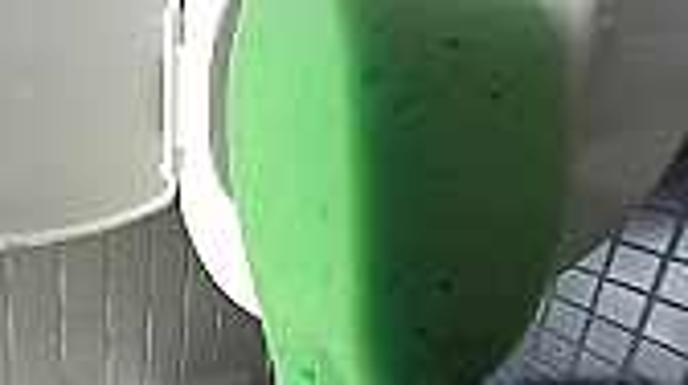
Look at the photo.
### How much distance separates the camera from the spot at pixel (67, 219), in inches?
Approximately 17 in.

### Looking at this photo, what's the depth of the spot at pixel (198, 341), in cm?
It's roughly 87 cm from the lens.

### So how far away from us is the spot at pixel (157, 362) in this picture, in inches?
The spot at pixel (157, 362) sits about 33 in away.

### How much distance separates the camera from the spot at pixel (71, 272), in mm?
693 mm, roughly.

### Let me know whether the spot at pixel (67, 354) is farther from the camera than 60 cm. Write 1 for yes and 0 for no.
1

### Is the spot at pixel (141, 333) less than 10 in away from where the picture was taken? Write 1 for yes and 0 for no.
0

